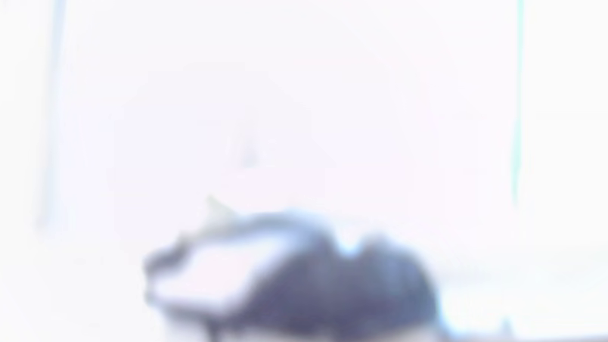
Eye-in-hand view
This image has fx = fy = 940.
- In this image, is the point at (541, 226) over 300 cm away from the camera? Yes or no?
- no
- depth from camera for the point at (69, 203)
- ~168.1 cm
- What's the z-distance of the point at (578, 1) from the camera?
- ~194.8 cm
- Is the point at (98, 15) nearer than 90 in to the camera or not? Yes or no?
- yes
